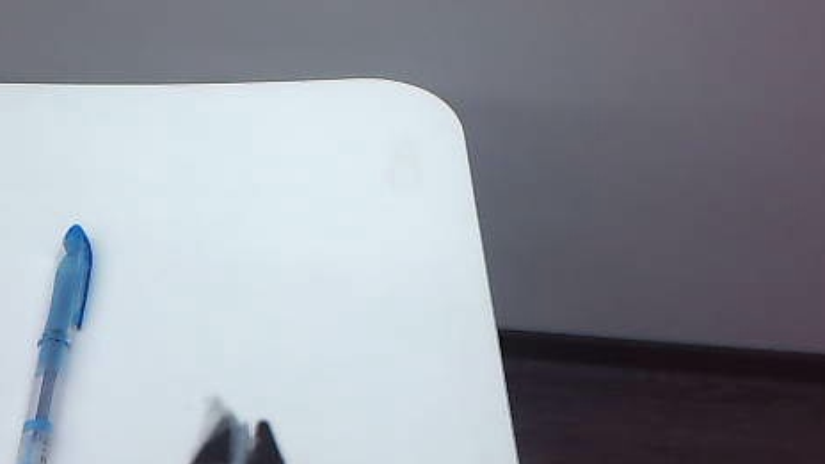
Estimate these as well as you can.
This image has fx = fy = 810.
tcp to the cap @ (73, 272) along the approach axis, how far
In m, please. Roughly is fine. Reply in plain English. The axial distance from the jaws to the cap @ (73, 272) is 0.21 meters.
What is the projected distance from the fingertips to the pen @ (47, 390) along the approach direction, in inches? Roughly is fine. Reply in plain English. Measured along the approach axis, the fingertips are short of the pen @ (47, 390) by 6 inches.
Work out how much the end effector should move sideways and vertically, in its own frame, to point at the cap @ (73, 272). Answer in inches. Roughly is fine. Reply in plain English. The sideways and vertical offset from the gripper's axis to the cap @ (73, 272) is 4 inches to the left and 7 inches down.
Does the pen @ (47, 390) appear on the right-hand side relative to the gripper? No
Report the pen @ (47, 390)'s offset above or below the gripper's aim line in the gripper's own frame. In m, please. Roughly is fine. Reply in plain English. For the arm to point straight at the pen @ (47, 390), its up/down shift in gripper coordinates is 0.17 meters down.
